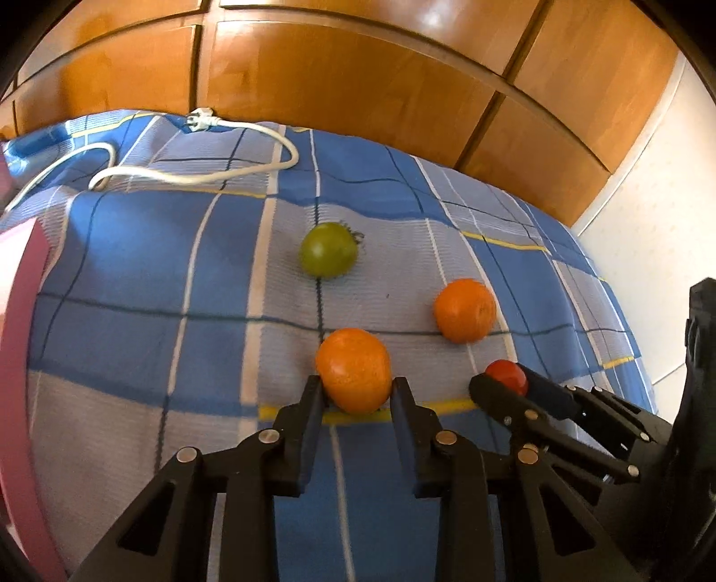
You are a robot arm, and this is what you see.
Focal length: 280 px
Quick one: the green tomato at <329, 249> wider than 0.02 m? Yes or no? Yes
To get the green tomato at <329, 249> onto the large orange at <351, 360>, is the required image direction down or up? Down
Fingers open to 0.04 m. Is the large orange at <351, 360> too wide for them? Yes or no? No
